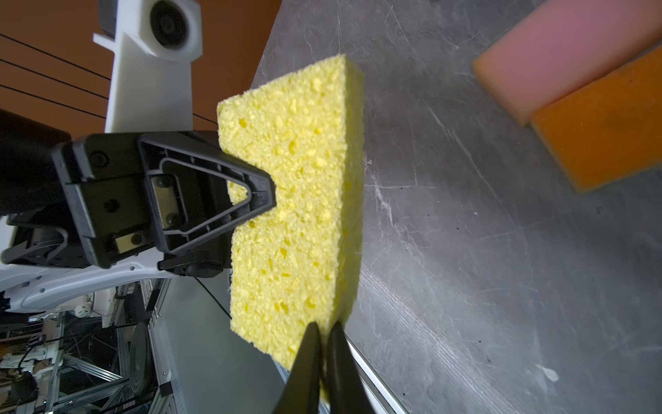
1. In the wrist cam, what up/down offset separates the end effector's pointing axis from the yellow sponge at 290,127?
6.9 centimeters up
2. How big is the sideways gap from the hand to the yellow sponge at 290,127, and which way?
1.2 centimeters left
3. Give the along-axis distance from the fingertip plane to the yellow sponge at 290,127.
approximately 4.1 centimeters
